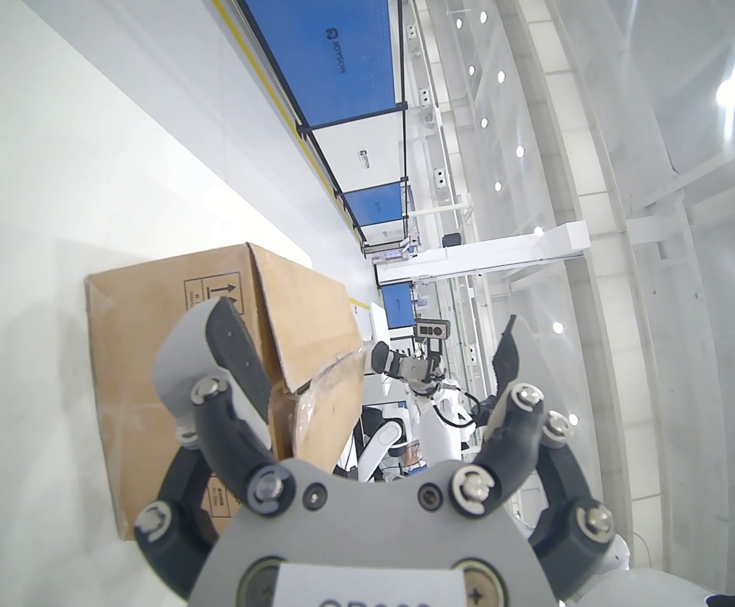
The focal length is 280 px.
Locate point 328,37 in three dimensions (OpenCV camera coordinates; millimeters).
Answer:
(-360, -2029, 1985)

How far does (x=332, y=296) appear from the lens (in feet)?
1.311

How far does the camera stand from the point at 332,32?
6.407 feet

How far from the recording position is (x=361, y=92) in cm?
253.9

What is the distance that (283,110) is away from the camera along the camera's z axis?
8.234 ft

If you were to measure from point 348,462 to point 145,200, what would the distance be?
2.056m

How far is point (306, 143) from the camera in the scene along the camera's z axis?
309.7cm

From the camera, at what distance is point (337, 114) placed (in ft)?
9.062

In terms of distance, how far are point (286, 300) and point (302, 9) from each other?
101.53 inches

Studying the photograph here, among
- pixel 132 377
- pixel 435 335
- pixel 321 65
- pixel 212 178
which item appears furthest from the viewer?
pixel 321 65

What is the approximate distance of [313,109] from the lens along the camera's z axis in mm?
2654

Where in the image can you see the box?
(172, 321)

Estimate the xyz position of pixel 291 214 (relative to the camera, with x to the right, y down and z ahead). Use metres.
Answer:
(-0.745, -0.799, 2.444)

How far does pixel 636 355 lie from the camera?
14.158 ft

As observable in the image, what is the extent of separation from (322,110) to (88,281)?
3.135 meters

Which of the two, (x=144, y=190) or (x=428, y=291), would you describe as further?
(x=428, y=291)

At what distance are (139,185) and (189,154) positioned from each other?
119 millimetres

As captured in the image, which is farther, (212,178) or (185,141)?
(185,141)
